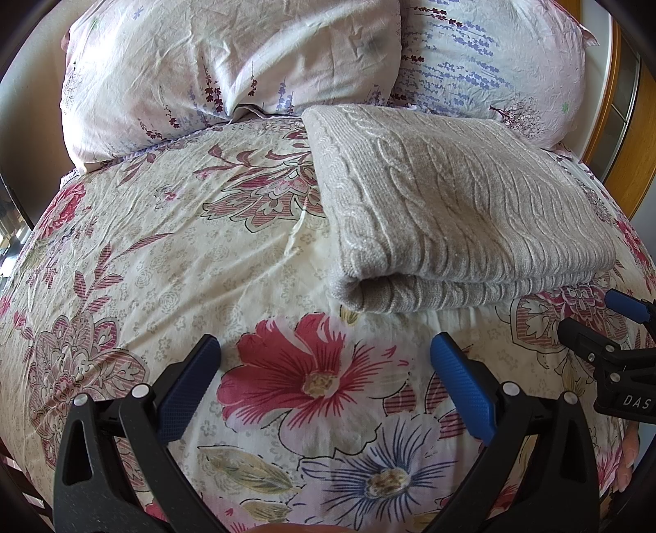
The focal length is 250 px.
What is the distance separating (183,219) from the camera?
0.160 meters

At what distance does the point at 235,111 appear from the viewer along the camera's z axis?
0.820ft

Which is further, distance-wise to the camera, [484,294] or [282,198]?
[282,198]

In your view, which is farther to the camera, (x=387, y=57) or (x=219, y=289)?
(x=387, y=57)

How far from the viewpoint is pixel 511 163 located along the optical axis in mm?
130

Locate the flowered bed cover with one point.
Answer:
(164, 246)

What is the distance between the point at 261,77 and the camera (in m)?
0.206

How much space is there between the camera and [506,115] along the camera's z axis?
26.2 cm

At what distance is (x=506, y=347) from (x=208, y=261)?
0.555 ft

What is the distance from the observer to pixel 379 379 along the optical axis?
0.313ft

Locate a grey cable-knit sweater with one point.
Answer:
[451,212]

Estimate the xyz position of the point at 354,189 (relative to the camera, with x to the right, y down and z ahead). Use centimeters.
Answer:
(1.2, -3.2, 10.0)

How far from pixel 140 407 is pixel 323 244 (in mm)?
116

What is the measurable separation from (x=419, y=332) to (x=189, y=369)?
9.8 cm

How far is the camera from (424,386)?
0.093 meters

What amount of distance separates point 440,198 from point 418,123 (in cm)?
8.5

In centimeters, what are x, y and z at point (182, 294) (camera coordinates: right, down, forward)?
(-7.8, 1.5, 12.0)

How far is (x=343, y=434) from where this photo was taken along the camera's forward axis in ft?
0.266
